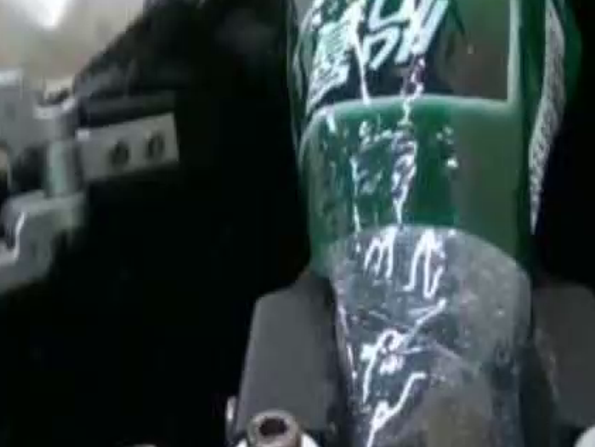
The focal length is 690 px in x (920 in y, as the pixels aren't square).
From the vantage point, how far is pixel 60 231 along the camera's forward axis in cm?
17.6

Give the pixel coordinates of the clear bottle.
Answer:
[417, 248]

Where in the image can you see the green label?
(426,53)

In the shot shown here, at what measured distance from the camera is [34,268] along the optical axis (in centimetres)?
17.1

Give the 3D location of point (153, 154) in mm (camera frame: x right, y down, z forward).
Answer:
(-40, -14, 197)

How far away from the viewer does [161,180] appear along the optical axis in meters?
0.205

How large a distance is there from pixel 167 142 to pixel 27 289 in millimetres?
48

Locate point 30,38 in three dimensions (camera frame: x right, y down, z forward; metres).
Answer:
(-0.160, -0.083, 0.436)

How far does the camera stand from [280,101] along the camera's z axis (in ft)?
0.703

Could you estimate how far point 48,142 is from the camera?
6.86 inches

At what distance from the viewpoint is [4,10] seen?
42.7 cm

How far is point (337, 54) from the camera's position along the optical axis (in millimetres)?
113

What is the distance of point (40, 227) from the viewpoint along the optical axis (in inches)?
6.74

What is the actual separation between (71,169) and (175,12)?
1.95 inches

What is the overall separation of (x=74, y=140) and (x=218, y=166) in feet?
0.157
